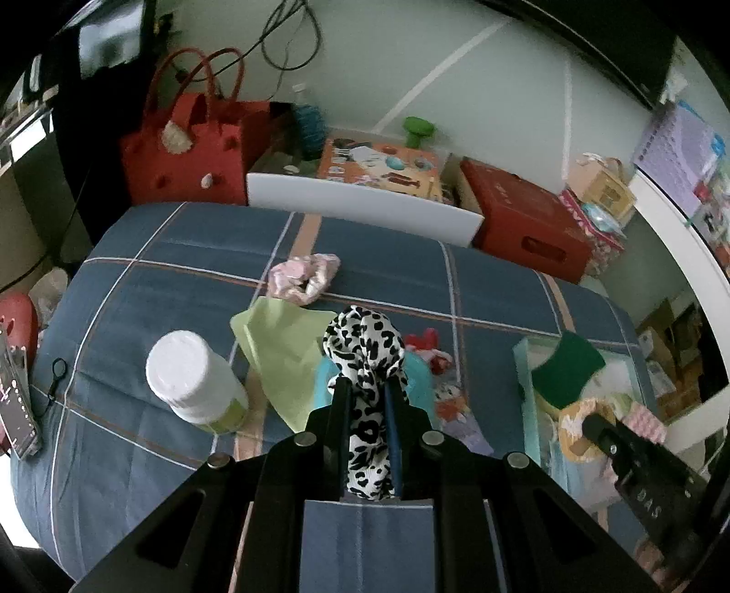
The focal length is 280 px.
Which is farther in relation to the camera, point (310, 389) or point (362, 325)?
point (310, 389)

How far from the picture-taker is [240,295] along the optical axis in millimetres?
296

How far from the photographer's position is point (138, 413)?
0.196 m

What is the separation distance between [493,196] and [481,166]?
16.7 cm

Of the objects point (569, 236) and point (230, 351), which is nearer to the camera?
point (230, 351)

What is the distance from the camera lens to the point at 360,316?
0.130 m

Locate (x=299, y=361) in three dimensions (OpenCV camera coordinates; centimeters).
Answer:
(-6.2, 4.6, 26.6)

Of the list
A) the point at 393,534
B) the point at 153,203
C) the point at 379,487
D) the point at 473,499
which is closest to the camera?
the point at 473,499

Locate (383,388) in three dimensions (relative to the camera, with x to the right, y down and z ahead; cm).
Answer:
(0.8, 3.0, 10.8)

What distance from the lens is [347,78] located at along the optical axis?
480mm

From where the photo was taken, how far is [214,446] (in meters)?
0.204

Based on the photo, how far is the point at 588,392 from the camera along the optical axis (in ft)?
1.001

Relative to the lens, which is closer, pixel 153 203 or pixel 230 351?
pixel 230 351

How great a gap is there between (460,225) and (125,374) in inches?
20.82

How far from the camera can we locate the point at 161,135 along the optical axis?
1.051ft

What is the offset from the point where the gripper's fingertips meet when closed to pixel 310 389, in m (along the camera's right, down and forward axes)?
(-0.048, 0.035, 0.117)

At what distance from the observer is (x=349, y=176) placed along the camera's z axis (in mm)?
466

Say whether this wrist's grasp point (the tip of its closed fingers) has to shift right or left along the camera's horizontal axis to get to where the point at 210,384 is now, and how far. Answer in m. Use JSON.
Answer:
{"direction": "left", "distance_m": 0.096}

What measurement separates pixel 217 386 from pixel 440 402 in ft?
0.605

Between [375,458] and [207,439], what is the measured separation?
18.3 cm

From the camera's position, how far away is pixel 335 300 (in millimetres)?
318

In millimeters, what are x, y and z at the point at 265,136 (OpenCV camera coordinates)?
(-185, -336, 432)

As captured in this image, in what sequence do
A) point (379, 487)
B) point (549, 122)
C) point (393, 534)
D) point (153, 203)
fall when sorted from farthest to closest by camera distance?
point (549, 122) → point (153, 203) → point (393, 534) → point (379, 487)

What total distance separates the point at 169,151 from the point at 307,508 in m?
0.556

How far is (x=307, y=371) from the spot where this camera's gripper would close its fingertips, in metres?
0.141

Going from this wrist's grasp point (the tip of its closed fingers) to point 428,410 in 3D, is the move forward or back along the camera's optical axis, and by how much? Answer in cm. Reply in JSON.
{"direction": "forward", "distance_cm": 4.7}

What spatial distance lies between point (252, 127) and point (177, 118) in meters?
0.143
